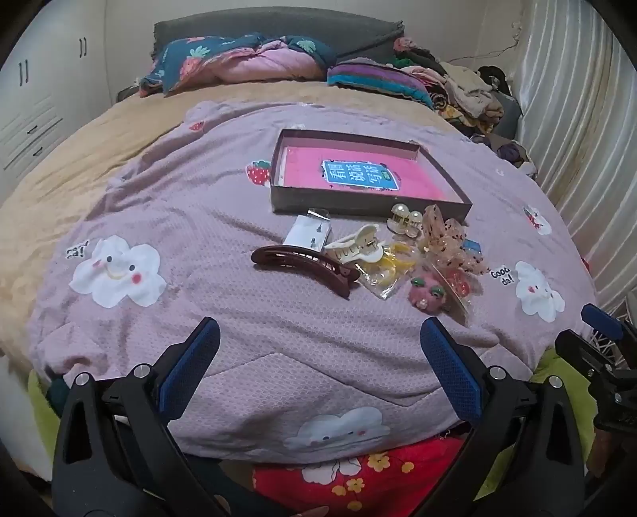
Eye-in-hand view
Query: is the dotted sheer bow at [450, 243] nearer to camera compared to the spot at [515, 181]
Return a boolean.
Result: True
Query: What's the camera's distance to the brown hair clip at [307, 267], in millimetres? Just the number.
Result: 246
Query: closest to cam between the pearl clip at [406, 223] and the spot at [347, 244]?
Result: spot at [347, 244]
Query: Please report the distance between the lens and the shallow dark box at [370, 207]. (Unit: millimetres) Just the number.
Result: 316
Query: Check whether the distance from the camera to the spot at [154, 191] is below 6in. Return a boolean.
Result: False
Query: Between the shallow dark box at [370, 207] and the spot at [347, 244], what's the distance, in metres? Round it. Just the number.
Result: 0.09
